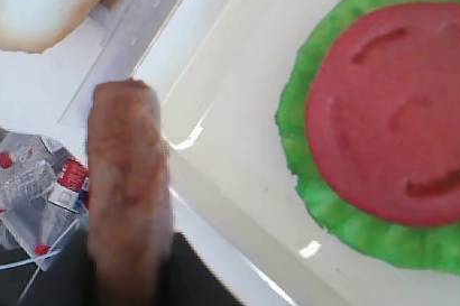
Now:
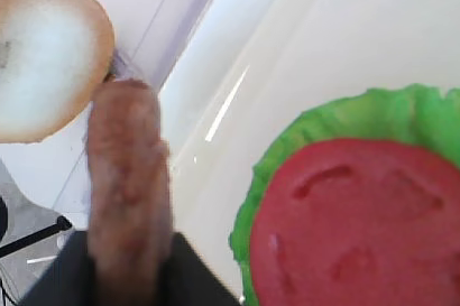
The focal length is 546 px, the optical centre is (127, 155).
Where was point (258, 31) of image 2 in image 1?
out of view
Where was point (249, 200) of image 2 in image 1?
[295, 78]
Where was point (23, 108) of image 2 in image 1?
[35, 10]
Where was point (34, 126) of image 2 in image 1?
[40, 33]
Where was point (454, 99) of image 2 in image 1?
out of view
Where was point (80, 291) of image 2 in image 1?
on the gripper
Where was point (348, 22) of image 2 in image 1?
out of view
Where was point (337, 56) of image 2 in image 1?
out of view
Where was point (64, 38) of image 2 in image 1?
out of view
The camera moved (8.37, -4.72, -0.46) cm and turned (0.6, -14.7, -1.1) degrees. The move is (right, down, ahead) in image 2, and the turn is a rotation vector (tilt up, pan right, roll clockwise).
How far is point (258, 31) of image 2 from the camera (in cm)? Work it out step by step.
Match in image 1: out of view, so can't triangulate
Depth ≈ 24.8 cm
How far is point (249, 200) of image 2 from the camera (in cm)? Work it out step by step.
Match in image 1: (295, 78)
Lens distortion: small
Without the rotation = (295, 78) rotated by (-0.6, 14.7, 1.1) degrees = (467, 80)
Parallax in x = 467 - 249 = 218 px
Pixels from centre = 467 - 127 = 340 px
Depth = (focal length × move right - pixels from centre × move ahead) / parallax = (546 × 8.37 - 340 × (-0.46)) / 218 = (4570.02 - (-156.4)) / 218 = 4726.42 / 218 = 21.7 cm
